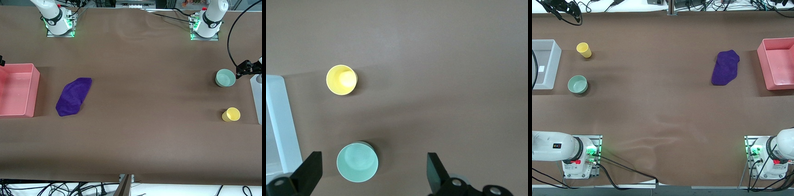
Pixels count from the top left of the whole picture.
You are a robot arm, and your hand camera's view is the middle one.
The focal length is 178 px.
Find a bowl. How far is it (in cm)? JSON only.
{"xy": [357, 162], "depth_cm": 55.1}
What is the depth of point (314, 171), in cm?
13.5
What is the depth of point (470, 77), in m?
0.524
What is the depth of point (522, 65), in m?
0.521
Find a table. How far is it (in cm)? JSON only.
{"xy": [445, 44], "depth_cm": 51.2}
